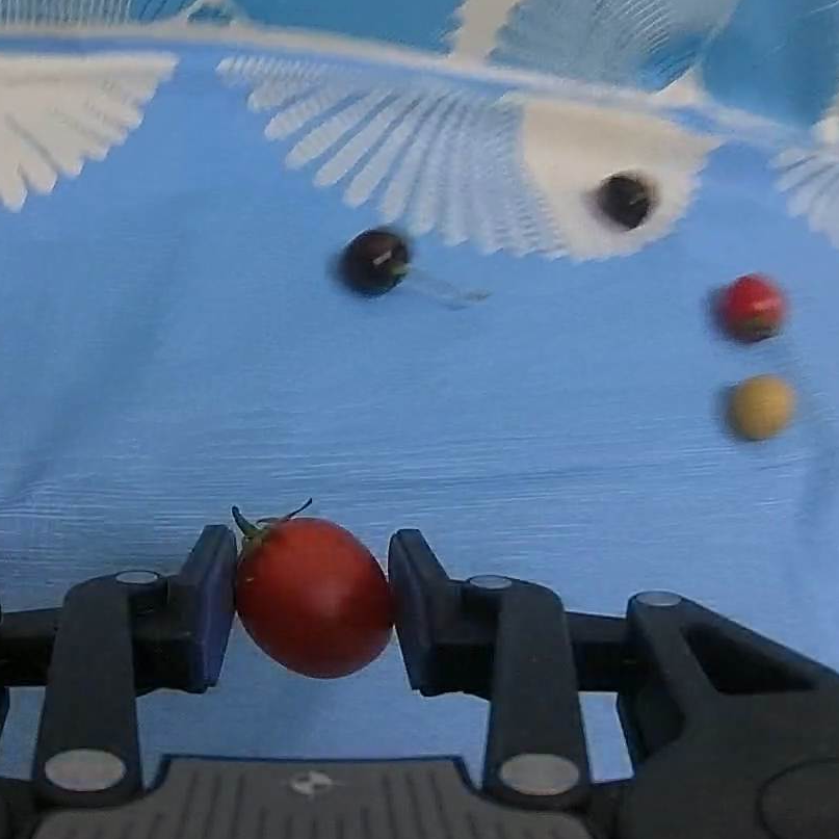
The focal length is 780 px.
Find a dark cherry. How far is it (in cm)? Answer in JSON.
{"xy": [374, 262], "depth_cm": 29.4}
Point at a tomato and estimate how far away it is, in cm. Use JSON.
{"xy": [311, 596], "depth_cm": 12.5}
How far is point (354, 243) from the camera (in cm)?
30.0
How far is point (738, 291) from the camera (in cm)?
31.6
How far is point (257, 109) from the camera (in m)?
0.357
